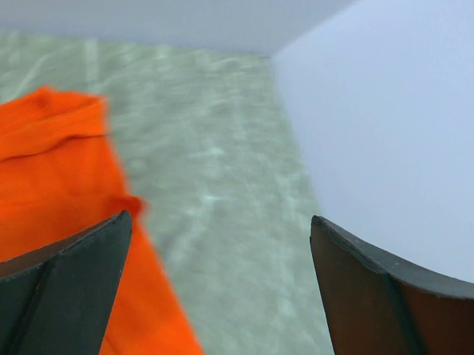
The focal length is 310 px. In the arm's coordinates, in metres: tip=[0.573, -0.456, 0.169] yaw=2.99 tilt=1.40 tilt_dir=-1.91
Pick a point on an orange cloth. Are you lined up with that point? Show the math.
Orange cloth: pixel (51, 178)
Going straight down, the gripper lands at: (78, 261)
Error right in the picture ≈ -0.039 m
Error up in the picture ≈ 0.056 m
Picture right, in the arm's axes = (cos(yaw), sin(yaw)) = (cos(2.99), sin(2.99)) = (-0.989, 0.151)
Picture up, in the arm's axes = (-sin(yaw), cos(yaw)) = (-0.151, -0.989)
Move = error right × picture right + error up × picture up = -0.039 × (-0.989, 0.151) + 0.056 × (-0.151, -0.989) = (0.030, -0.061) m
New position = tip + move = (0.573, -0.456) + (0.030, -0.061) = (0.603, -0.517) m
Distance to move = √(0.030² + (-0.061)²) = 0.068 m
Lined up (within 0.02 m)? 0.068 ≥ 0.02, so no
